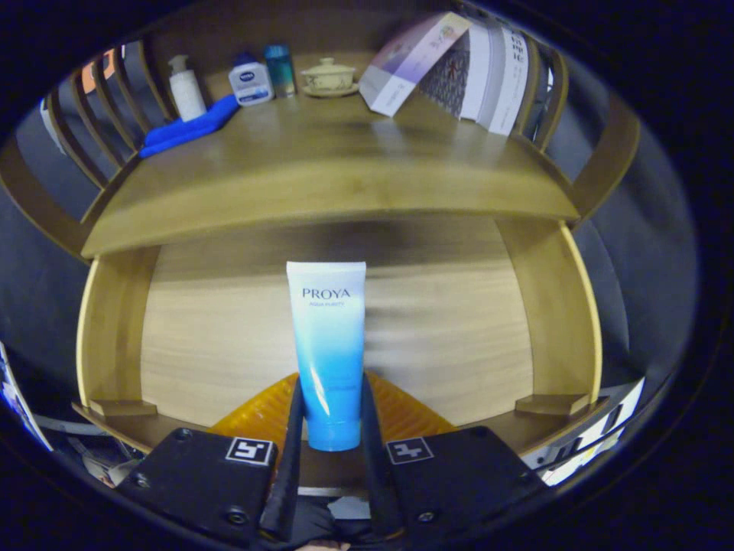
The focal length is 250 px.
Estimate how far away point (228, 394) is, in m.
0.205
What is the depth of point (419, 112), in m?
0.232
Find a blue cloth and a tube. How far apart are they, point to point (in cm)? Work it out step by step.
Blue cloth: at (167, 136), depth ≈ 22.2 cm
Tube: at (326, 284), depth ≈ 10.4 cm
Gap in the image plane ≈ 33.3 cm
Depth gap = 22.2 - 10.4 = 11.8 cm
Distance = √(gap in the image plane² + depth gap²) = √(33.3² + 11.8²) = 35.3 cm
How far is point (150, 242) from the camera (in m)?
0.163
